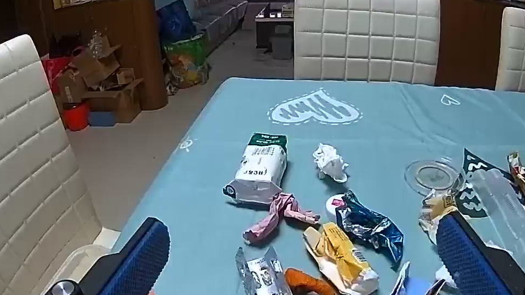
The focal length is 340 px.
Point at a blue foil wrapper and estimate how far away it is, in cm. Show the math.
Pixel: (364, 225)
Edge pixels: (361, 242), (381, 214)
Span in the image = √((381 - 361)² + (242 - 214)²) = 34 px
Physical span ≈ 3.5 cm
Distance from the camera = focal length × physical span / span in the image = 340 × 3.5 / 34 = 35.0 cm
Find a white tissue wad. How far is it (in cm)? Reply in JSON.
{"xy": [328, 159], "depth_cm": 41.1}
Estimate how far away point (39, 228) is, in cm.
49.5
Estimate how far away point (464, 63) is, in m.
1.998
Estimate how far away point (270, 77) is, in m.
2.887
